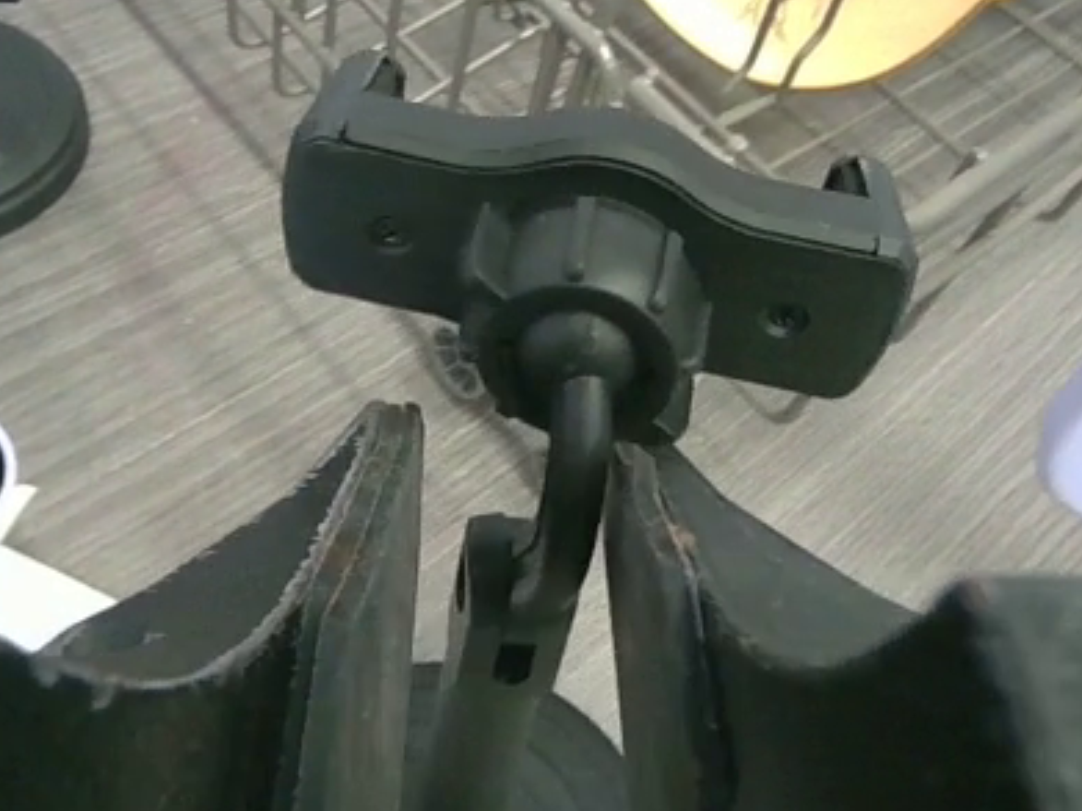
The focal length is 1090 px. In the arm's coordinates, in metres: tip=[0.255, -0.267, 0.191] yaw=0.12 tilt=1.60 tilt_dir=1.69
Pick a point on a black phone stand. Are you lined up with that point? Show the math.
Black phone stand: pixel (590, 225)
Going straight down, the gripper lands at: (511, 441)
Error right in the picture ≈ 0.004 m
Error up in the picture ≈ 0.005 m
Picture right, in the arm's axes = (cos(yaw), sin(yaw)) = (cos(0.12), sin(0.12)) = (0.993, 0.120)
Picture up, in the arm's axes = (-sin(yaw), cos(yaw)) = (-0.120, 0.993)
Move = error right × picture right + error up × picture up = 0.004 × (0.993, 0.120) + 0.005 × (-0.120, 0.993) = (0.003, 0.005) m
Target = tip + move = (0.255, -0.267) + (0.003, 0.005) = (0.258, -0.262) m
Length of the move = √(0.003² + 0.005²) = 0.006 m
Lined up (within 0.02 m)? 0.006 < 0.02, so yes
